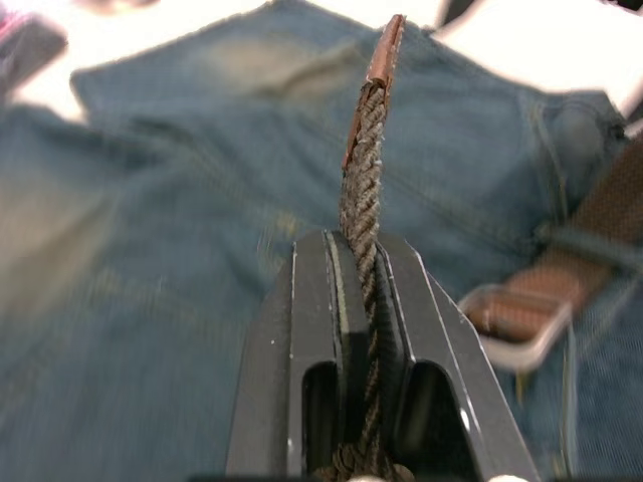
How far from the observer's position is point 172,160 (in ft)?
0.968

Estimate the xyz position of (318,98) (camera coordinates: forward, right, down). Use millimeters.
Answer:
(346, -3, -124)

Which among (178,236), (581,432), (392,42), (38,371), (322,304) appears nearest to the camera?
(322,304)

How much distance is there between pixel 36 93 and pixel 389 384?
462 millimetres

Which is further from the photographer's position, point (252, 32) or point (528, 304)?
point (252, 32)

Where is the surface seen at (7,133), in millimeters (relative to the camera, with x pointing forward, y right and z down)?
(345, -278, -95)

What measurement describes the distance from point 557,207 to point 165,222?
24.6 cm

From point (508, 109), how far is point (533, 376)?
8.74 inches

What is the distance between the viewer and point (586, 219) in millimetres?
221

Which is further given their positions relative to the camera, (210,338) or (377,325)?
(210,338)

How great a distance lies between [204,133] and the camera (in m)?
0.313

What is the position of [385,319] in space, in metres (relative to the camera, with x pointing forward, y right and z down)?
(0.065, 0.010, 0.013)

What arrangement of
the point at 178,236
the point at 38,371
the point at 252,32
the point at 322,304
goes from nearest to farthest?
1. the point at 322,304
2. the point at 38,371
3. the point at 178,236
4. the point at 252,32

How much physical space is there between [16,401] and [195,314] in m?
0.092

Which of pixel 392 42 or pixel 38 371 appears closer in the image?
pixel 392 42

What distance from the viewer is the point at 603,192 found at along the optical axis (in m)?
0.227

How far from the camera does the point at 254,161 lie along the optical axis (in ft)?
0.959

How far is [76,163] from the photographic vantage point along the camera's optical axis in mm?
314

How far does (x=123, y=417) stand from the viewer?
182mm

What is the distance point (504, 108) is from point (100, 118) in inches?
13.51

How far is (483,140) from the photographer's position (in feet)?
0.949

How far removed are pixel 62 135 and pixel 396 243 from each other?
0.364 m

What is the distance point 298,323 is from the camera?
6.1cm
